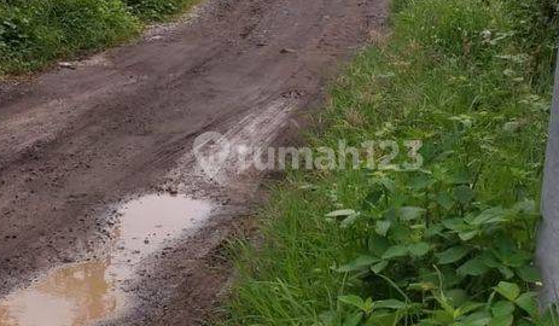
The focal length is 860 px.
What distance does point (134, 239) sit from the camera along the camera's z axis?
4909 mm

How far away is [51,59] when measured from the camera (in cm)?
935

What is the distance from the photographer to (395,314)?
2822 millimetres

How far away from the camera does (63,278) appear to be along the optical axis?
443 cm

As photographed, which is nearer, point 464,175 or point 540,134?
point 464,175

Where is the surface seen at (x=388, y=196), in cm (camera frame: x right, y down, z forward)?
(44, 13, 349)

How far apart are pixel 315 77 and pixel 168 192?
10.9 feet

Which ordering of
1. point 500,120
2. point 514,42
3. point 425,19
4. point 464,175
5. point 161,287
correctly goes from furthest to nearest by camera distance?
1. point 425,19
2. point 514,42
3. point 500,120
4. point 161,287
5. point 464,175

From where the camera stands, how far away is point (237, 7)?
42.6ft

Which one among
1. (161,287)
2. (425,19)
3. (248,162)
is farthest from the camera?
(425,19)

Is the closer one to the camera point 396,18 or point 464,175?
point 464,175

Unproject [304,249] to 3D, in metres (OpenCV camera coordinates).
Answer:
(0.12, 0.39, 3.92)

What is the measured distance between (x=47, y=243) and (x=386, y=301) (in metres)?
2.55

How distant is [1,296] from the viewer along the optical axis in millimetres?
4217

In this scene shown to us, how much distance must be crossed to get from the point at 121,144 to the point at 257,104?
155 centimetres

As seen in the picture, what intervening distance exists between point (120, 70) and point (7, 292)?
5.12 meters

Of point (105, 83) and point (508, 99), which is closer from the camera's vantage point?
point (508, 99)

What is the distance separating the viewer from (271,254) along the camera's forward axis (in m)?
4.05

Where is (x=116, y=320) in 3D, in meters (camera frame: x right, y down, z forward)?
(-0.75, 0.72, 4.00)

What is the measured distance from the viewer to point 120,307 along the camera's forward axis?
13.5 ft

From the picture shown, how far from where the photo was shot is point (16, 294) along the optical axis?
13.9 ft

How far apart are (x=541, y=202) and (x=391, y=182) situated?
0.93 m

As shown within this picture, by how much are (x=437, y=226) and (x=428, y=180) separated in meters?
0.24
